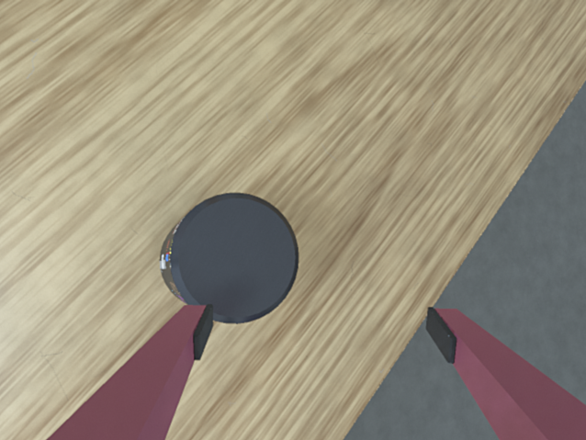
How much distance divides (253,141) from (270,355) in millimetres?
179

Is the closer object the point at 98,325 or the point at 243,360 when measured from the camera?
the point at 98,325

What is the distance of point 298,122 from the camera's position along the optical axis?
37.9 centimetres

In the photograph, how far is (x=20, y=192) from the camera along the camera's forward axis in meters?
0.299

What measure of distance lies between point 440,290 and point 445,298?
113.2 centimetres

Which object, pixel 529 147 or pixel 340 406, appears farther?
pixel 529 147

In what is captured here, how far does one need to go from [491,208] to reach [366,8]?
24.0 centimetres

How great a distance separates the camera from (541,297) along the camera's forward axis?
1.614 m

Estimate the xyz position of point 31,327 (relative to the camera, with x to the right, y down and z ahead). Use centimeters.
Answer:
(-18.0, 7.4, 29.2)

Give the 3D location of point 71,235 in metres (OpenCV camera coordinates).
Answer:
(-0.160, 0.011, 0.307)

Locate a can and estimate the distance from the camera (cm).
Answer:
(231, 257), 23.5 cm

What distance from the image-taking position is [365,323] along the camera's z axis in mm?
381

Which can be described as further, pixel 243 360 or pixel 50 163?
pixel 243 360

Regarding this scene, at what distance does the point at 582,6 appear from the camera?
20.92 inches

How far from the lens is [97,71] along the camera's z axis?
32.5cm

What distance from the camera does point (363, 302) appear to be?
38.3 cm

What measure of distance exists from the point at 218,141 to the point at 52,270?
0.513 ft

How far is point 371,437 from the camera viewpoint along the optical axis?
1312 millimetres
